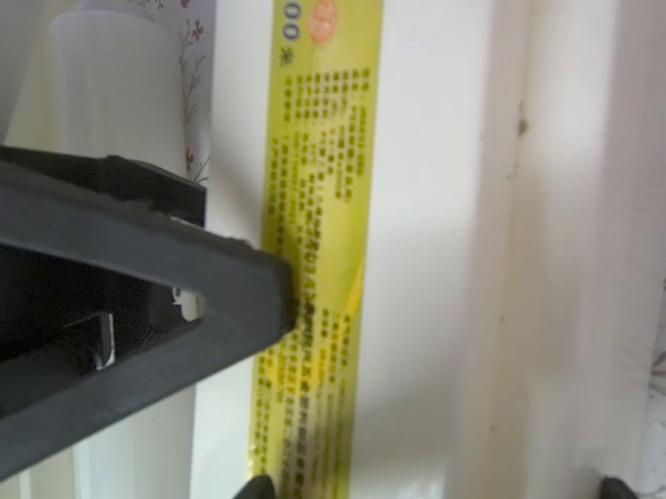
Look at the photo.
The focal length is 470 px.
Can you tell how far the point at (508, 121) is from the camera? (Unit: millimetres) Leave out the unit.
71
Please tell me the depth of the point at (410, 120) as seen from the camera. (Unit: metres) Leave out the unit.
0.078
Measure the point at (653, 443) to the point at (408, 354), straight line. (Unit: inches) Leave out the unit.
4.1
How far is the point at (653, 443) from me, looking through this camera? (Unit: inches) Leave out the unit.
5.0
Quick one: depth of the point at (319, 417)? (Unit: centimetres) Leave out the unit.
9.7
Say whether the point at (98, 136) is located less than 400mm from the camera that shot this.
Yep
